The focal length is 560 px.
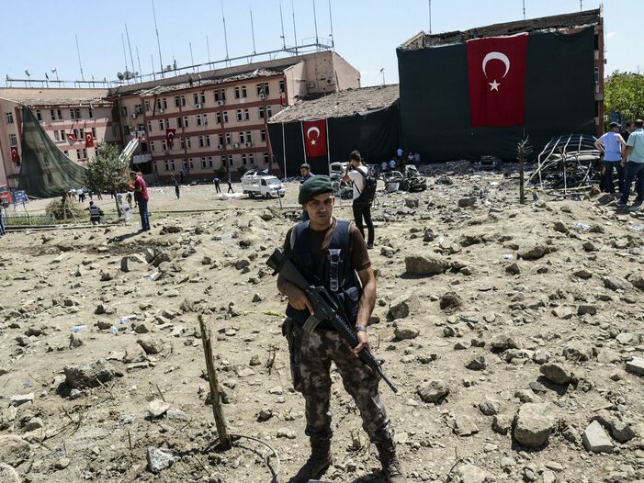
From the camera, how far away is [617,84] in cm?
4632

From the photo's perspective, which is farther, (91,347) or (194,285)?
(194,285)

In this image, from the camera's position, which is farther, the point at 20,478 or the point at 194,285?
the point at 194,285

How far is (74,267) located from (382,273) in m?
6.49

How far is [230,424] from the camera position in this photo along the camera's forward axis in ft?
13.9

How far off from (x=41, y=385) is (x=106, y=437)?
62.7 inches

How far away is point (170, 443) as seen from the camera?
3.97 meters

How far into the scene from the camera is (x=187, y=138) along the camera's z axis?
4904 centimetres

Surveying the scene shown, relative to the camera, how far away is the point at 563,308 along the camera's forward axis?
5.35m

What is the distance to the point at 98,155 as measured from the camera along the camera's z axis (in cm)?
4228

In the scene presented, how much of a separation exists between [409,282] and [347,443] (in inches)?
134

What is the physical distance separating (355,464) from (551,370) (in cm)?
164

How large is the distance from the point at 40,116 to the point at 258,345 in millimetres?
50120

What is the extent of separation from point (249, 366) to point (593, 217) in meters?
6.59

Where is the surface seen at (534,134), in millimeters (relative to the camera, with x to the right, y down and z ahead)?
(10765, -5427, 28453)

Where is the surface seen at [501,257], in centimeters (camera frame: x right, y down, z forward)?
(226, 20, 710)

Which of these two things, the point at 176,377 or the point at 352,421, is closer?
the point at 352,421

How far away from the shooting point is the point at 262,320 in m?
6.62

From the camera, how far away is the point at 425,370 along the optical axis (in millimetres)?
4705

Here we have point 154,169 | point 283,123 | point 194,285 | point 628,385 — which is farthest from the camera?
point 154,169

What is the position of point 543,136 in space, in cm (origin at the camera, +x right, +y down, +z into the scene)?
(1118, -531, 2831)

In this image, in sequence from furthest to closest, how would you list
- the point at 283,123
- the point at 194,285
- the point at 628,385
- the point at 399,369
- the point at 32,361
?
1. the point at 283,123
2. the point at 194,285
3. the point at 32,361
4. the point at 399,369
5. the point at 628,385

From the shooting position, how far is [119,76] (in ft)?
191
